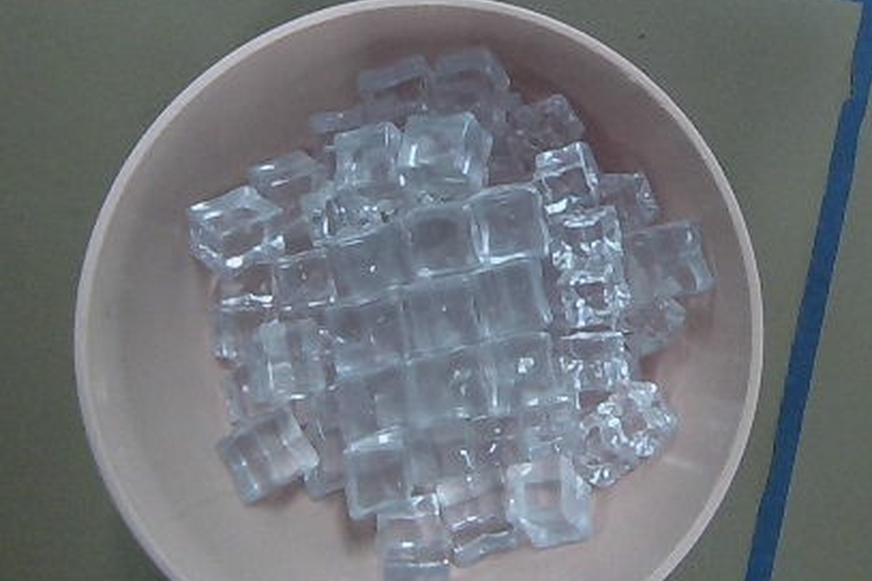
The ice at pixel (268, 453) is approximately 26 mm in width.
